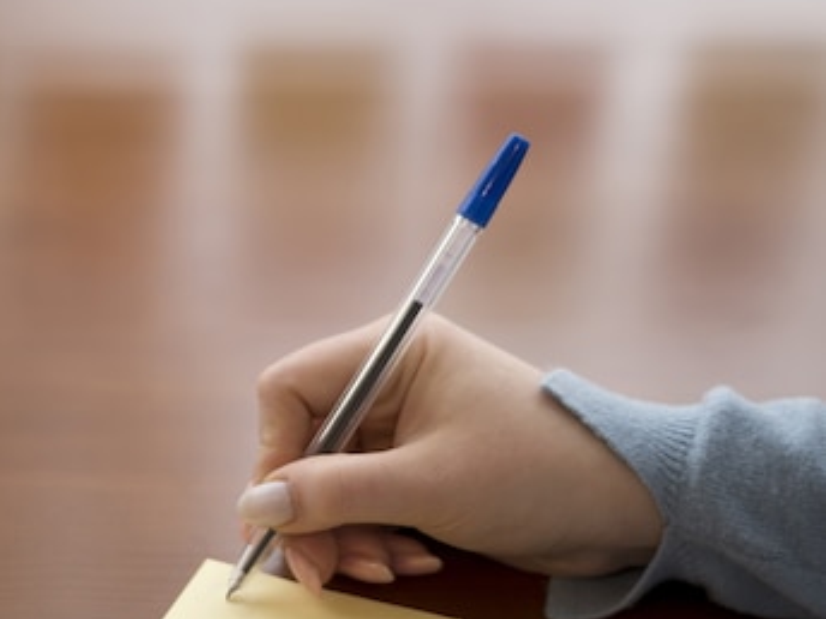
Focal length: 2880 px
1. For a two-finger grasp, how wide is the blue pen cap (m)? Format: JSON
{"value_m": 0.007}
2. Can you estimate how long the blue pen cap is (m)? Format: JSON
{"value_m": 0.025}
3. What's the depth to the pen (m)? Format: JSON
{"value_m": 0.738}
